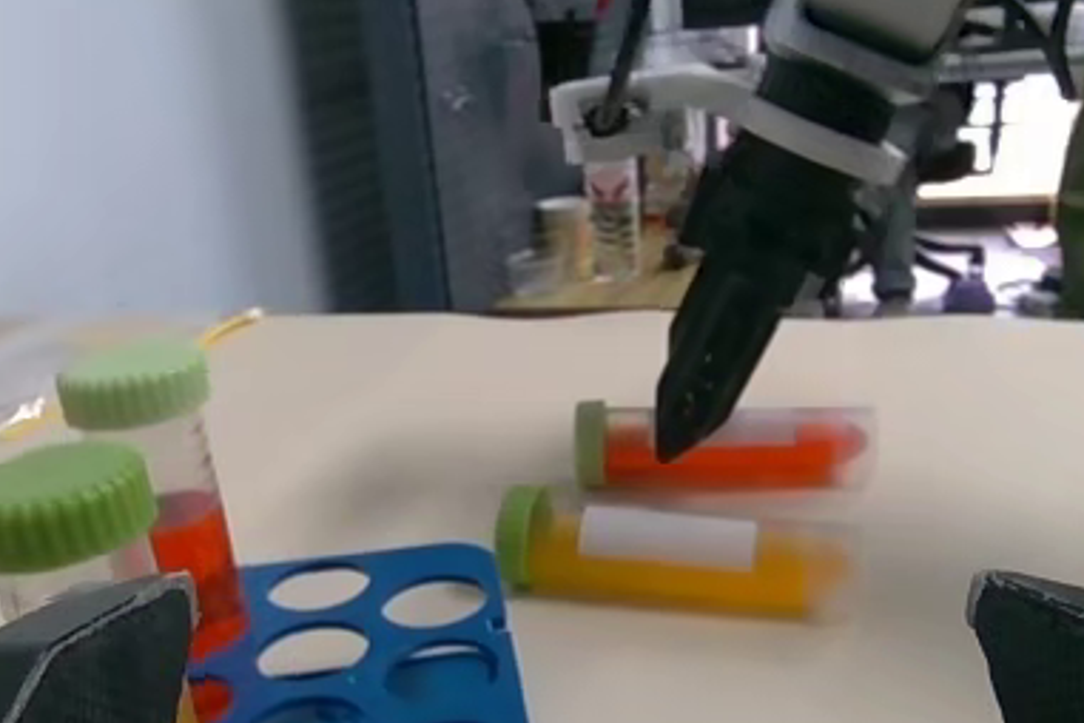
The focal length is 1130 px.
width of the yellow-filled test tube near (570,545) (cm): 3
approx. length of the yellow-filled test tube near (570,545) (cm): 11
